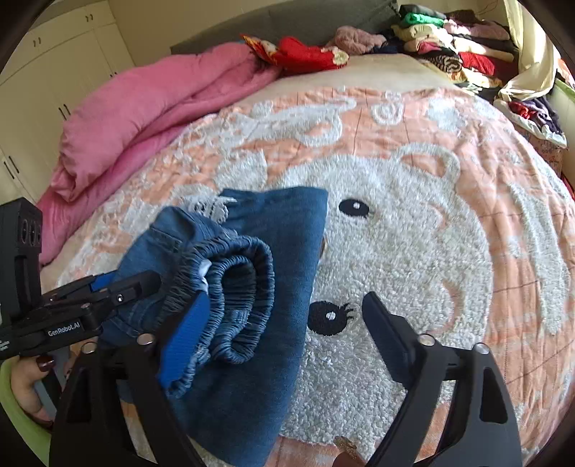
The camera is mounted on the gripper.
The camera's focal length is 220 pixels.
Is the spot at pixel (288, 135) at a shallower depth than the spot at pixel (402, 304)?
Nope.

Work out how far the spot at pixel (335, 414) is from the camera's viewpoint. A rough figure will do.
10 centimetres.

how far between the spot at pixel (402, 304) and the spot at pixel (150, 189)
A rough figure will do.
42 centimetres.

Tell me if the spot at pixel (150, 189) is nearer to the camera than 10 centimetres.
Nope.

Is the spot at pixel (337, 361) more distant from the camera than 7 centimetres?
Yep.

